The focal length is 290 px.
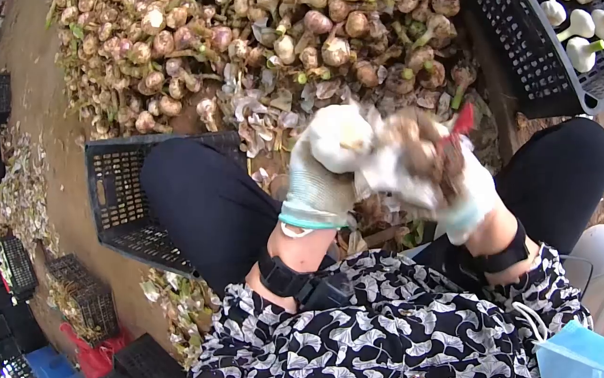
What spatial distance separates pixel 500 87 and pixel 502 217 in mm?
360

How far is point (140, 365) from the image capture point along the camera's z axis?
33.92 inches

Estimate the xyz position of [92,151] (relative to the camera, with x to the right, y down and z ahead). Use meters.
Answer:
(-0.594, -0.083, 0.661)

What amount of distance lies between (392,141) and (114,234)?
33.55 inches

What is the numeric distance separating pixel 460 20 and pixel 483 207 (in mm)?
472

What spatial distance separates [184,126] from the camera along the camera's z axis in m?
0.780

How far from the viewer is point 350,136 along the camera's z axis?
0.854 feet

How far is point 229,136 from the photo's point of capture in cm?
63.4

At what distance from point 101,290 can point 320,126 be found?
1.465 metres

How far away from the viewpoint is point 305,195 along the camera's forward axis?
28.0cm

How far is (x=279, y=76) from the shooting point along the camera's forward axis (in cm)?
58.3

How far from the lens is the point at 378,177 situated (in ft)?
0.688

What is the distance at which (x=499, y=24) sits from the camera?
35.8cm

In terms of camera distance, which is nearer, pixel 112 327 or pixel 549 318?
pixel 549 318

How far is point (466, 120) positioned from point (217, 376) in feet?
2.035

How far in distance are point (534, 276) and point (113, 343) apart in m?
1.634

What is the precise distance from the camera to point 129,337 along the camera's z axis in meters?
1.125

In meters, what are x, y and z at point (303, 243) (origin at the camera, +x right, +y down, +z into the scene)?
(0.001, 0.053, 0.284)

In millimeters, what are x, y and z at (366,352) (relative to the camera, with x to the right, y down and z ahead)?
(47, 132, 202)
